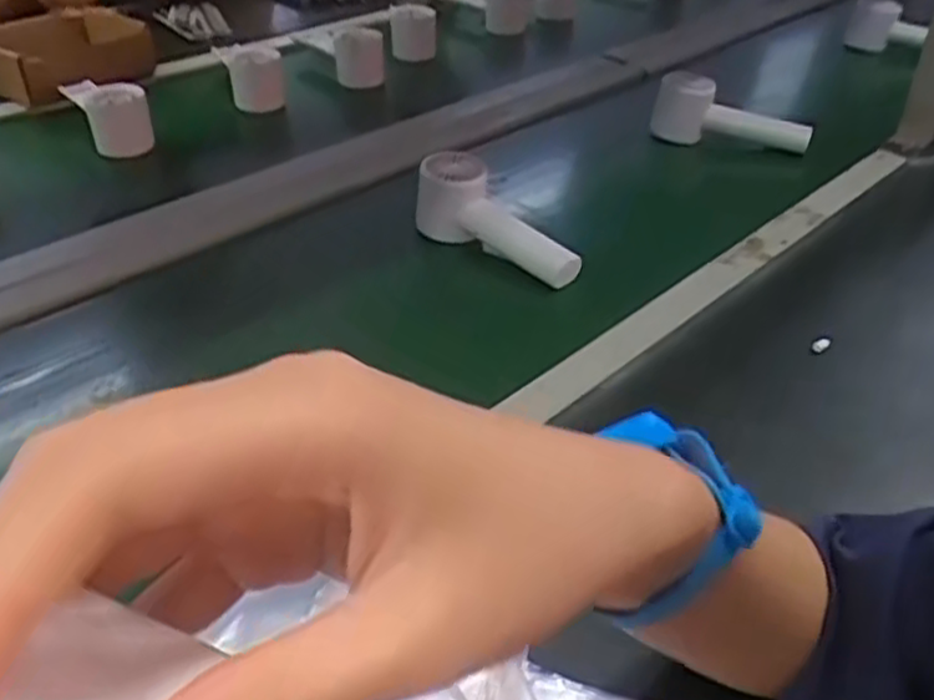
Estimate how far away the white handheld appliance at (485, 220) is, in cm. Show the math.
Endpoints: (417, 195), (582, 261)
Actual size ~ 14.3 cm
Size in pixels = sqrt((582 - 417)**2 + (261 - 195)**2) = 178 px
Focal length ~ 850 px
Depth = focal length * actual size / size in pixels = 850 * 14.3 / 178 = 68.3 cm
